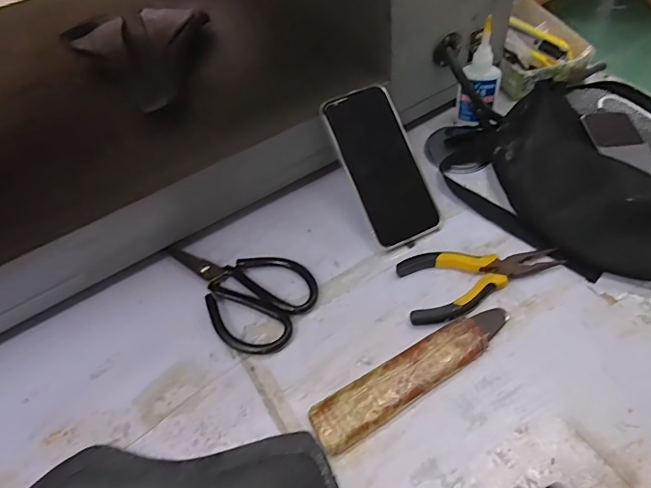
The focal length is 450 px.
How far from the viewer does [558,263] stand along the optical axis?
41.6cm

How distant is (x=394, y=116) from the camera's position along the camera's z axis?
1.529ft

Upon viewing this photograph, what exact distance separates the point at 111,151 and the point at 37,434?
0.380m

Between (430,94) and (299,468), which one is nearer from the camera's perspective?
(299,468)

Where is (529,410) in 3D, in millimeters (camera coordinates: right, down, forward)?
(165, 134, 348)

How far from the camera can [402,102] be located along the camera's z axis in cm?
49.6

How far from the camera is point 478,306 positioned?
0.410m

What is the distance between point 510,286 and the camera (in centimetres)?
41.7

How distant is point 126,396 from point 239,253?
0.166 meters

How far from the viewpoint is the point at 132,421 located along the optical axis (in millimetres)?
396

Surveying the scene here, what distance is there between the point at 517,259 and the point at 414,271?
0.324 ft

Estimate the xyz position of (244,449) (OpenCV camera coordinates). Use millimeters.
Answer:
(-62, 162, 364)

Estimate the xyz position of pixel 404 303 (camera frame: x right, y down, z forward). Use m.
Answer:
(0.076, 0.057, 0.422)

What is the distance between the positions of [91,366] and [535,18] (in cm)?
69.7

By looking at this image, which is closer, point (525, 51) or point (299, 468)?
point (299, 468)

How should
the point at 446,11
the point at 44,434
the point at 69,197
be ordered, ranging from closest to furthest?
the point at 44,434 → the point at 446,11 → the point at 69,197

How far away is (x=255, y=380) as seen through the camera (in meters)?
0.400

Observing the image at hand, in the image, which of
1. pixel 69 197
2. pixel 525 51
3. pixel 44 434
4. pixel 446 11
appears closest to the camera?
pixel 44 434

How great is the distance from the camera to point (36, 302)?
0.452 meters

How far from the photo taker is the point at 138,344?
438 mm

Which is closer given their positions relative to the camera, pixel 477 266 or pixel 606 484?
pixel 606 484

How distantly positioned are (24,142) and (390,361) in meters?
0.526

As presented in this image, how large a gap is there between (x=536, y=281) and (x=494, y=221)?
8.0cm
